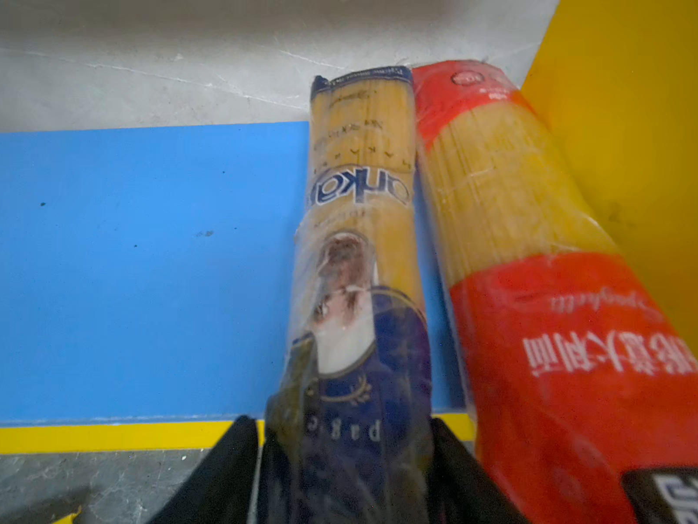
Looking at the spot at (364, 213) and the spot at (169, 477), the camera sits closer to the spot at (364, 213).
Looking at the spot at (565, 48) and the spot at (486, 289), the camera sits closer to the spot at (486, 289).
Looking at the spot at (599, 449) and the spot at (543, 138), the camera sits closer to the spot at (599, 449).
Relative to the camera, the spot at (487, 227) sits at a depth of 5.4 inches.
